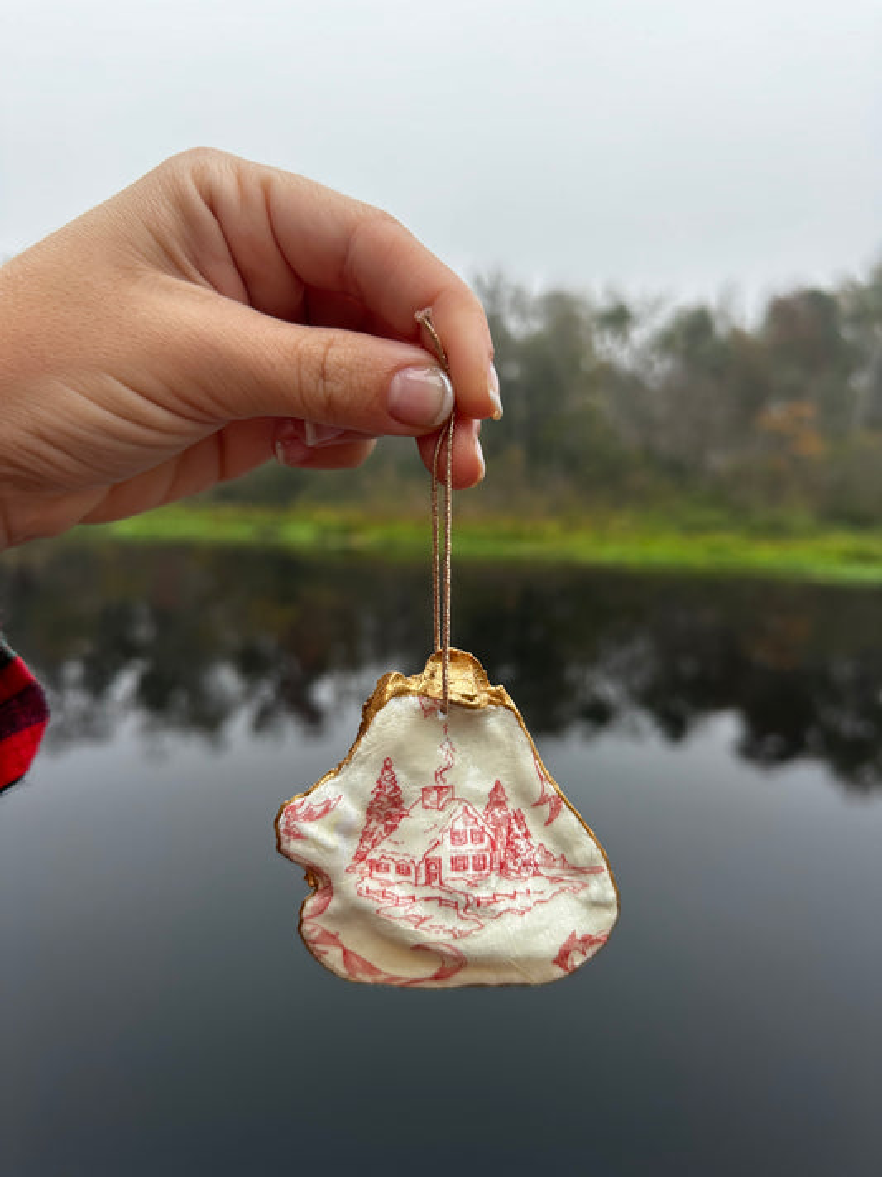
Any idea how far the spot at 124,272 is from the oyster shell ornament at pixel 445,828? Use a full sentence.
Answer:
From the spot at 124,272 to the oyster shell ornament at pixel 445,828 it is 14.8 centimeters.
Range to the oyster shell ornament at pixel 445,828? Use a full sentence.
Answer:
The oyster shell ornament at pixel 445,828 has a depth from the camera of 21.1 centimeters.
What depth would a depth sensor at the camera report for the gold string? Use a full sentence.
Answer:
From the look of it, the gold string is 22.8 centimeters from the camera.
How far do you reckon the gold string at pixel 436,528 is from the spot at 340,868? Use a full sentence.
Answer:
The 3D distance between the gold string at pixel 436,528 and the spot at 340,868 comes to 8.5 centimeters.
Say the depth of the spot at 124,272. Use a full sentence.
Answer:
From the look of it, the spot at 124,272 is 20.6 centimeters from the camera.
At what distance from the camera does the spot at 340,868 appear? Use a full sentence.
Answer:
The estimated depth of the spot at 340,868 from the camera is 20.7 centimeters.
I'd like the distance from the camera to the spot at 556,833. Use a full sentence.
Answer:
The spot at 556,833 is at a depth of 21.3 centimeters.
